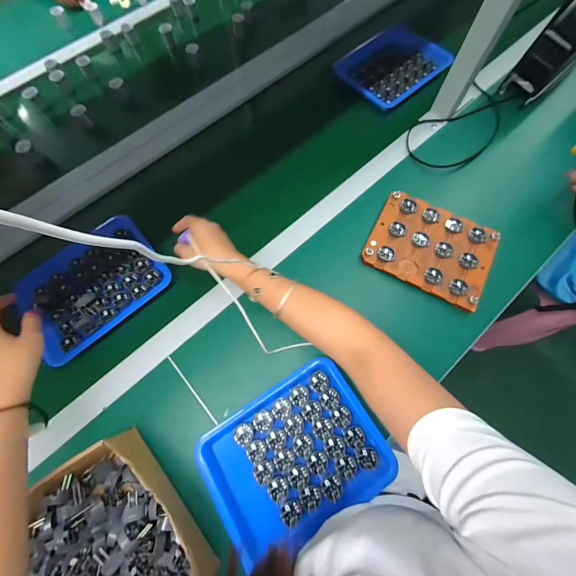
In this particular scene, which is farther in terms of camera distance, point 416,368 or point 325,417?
point 325,417

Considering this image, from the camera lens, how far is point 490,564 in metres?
0.149

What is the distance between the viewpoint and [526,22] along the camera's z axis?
0.610 metres

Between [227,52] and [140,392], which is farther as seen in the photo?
[227,52]

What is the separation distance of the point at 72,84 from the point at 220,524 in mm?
909

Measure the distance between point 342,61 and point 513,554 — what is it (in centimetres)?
76.6

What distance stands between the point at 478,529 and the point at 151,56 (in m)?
1.121

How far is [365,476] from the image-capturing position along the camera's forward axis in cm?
37.5

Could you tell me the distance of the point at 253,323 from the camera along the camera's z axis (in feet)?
1.438

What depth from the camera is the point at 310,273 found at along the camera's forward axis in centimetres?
48.5

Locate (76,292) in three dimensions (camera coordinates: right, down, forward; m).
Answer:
(-0.352, 0.006, 0.475)

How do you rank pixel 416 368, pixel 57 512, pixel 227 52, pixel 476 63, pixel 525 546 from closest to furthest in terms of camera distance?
1. pixel 525 546
2. pixel 416 368
3. pixel 57 512
4. pixel 476 63
5. pixel 227 52

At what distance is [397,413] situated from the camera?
0.264m

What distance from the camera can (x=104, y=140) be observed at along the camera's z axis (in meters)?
0.605

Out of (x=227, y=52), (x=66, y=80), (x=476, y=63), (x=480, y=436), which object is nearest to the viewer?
(x=480, y=436)

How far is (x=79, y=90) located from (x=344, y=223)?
70.4cm

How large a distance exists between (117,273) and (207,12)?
768 millimetres

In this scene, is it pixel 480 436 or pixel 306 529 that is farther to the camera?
pixel 306 529

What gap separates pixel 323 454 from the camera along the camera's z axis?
0.386 metres

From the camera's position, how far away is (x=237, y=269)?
0.367 meters

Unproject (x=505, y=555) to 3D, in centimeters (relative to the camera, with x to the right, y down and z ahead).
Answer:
(10.7, 13.1, 14.5)

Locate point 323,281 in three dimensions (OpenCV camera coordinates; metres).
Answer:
(0.062, -0.012, 0.486)

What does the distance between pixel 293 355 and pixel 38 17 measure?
117.5cm
